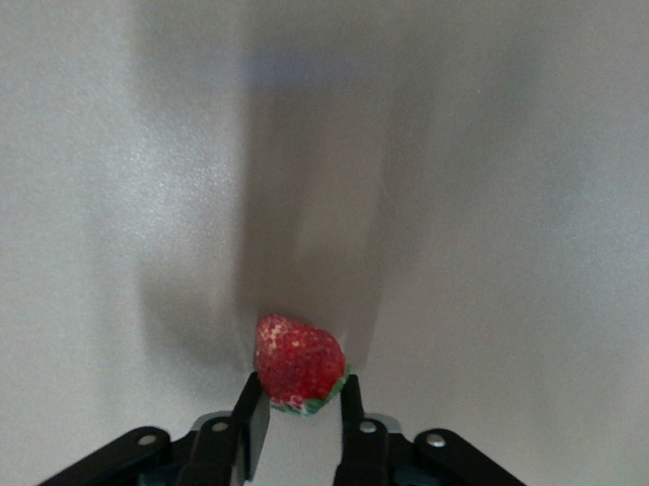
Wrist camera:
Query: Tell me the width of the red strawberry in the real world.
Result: 3.3 cm
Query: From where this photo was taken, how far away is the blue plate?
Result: I'd need a view that shows the blue plate, and this one doesn't.
